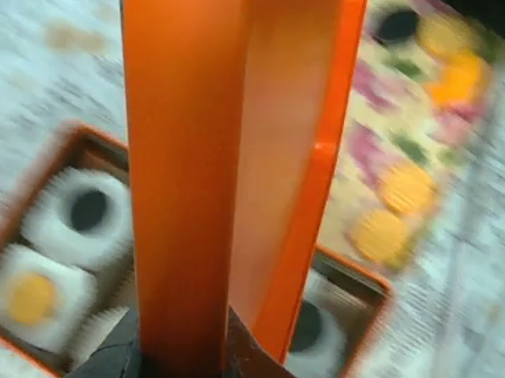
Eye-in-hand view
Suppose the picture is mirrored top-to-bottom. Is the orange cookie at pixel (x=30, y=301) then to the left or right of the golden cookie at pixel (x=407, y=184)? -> left
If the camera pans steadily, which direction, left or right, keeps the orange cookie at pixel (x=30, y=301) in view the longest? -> left
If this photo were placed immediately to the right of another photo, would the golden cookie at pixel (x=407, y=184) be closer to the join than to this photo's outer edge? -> no
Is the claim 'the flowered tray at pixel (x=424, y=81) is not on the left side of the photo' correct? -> yes
